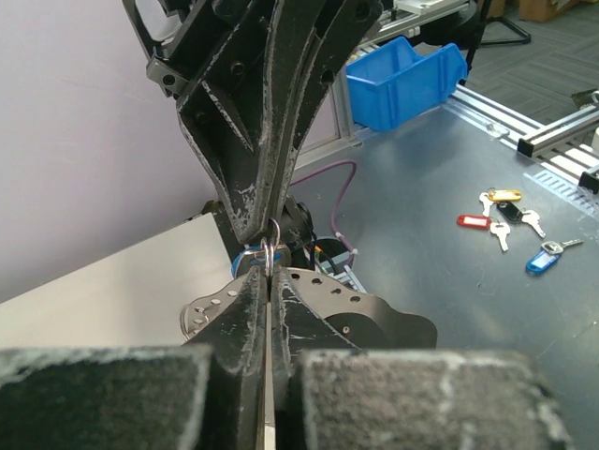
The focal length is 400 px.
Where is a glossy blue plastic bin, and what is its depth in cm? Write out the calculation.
Location: (400, 82)
Endpoints: (351, 107), (457, 49)
Size in pixels = sqrt((457 - 351)**2 + (107 - 49)**2) = 121 px
Real size ~ 23.4 cm
Depth = focal length * real size / size in pixels = 400 * 23.4 / 121 = 77.4 cm
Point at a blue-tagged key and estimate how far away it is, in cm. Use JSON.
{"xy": [541, 262], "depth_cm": 52.7}
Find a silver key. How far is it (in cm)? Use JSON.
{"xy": [499, 229], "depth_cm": 58.7}
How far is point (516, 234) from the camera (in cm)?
57.5
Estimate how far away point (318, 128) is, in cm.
84.7
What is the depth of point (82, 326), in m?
0.669
